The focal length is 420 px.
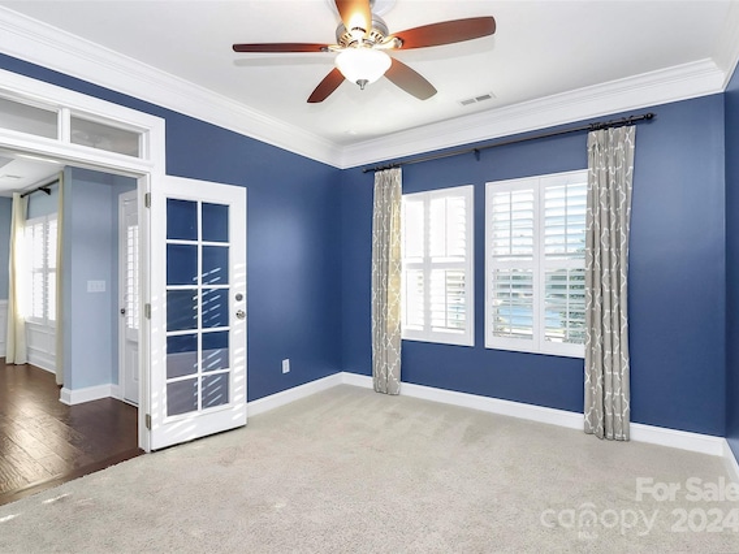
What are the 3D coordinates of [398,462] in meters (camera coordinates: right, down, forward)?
(0.20, 1.31, 2.97)

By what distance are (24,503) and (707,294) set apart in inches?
186

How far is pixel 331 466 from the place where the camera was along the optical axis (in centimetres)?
289

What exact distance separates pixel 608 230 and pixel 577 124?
99 centimetres

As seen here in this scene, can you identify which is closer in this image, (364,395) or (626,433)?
(626,433)

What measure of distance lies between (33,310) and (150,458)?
4.75m

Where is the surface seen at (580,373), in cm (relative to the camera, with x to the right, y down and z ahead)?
(180, 83, 363)

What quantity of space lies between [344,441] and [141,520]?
151 cm

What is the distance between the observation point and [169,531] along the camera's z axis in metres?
2.15

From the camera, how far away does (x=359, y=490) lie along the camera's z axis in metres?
2.58

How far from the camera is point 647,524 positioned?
2288 mm

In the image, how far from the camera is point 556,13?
8.11 feet

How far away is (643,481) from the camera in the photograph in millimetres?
2724

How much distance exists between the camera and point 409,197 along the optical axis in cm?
459

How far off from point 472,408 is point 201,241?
2.98 metres

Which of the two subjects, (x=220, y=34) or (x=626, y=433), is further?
(x=626, y=433)

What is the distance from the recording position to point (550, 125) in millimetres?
3778

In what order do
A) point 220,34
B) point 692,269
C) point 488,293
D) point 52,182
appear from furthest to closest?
point 52,182, point 488,293, point 692,269, point 220,34

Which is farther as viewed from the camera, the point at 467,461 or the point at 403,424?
the point at 403,424

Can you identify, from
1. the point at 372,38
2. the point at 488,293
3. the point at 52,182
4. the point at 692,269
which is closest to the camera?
the point at 372,38

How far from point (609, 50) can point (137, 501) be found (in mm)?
4189

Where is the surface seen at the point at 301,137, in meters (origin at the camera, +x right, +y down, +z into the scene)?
(-0.74, -1.50, 4.44)

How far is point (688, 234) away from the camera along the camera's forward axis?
127 inches
